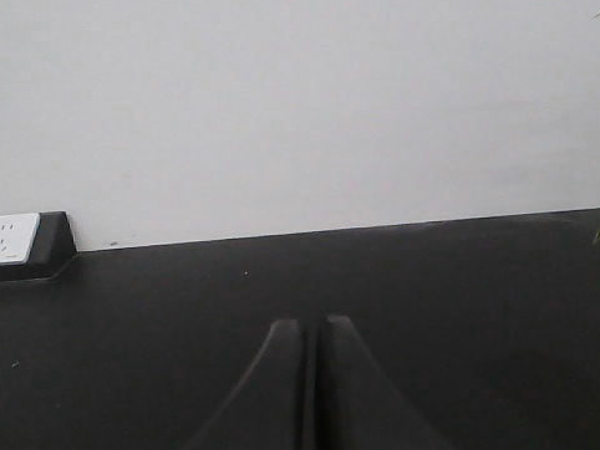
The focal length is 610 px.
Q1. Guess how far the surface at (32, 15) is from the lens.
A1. About 82.9 cm

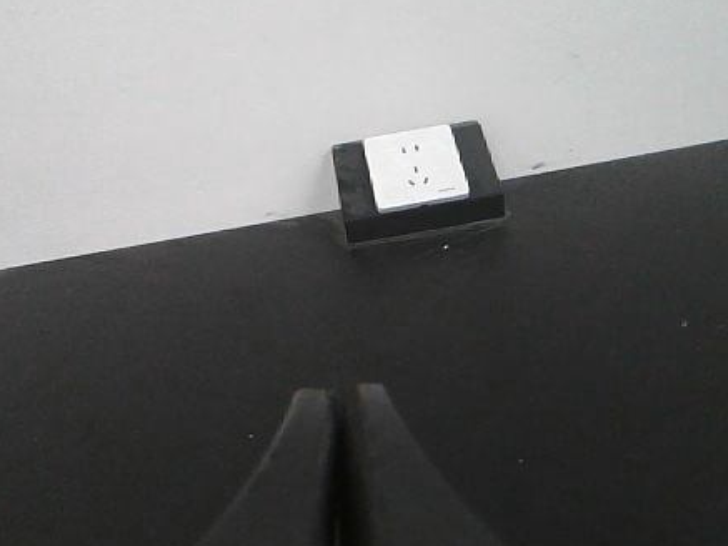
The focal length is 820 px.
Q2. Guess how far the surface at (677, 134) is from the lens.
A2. About 83.7 cm

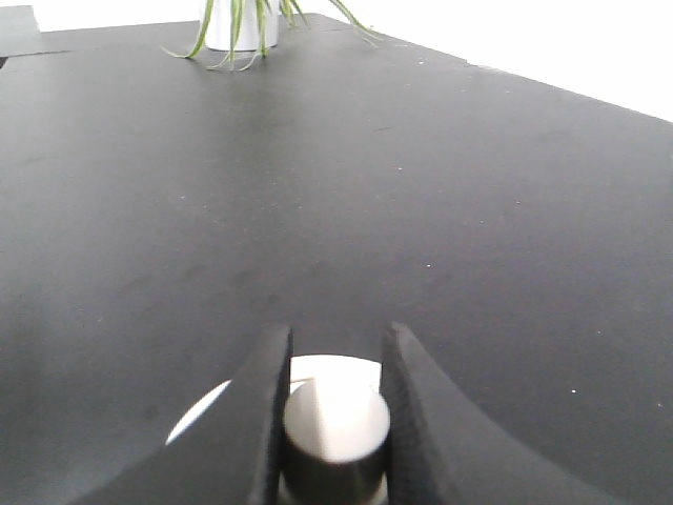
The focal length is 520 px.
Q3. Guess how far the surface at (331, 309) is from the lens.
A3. About 31.3 cm

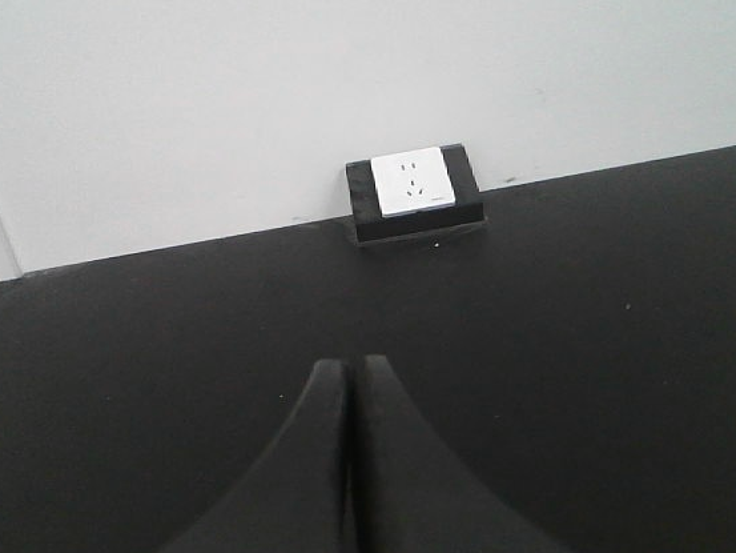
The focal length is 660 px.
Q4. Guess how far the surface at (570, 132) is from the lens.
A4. About 81.3 cm

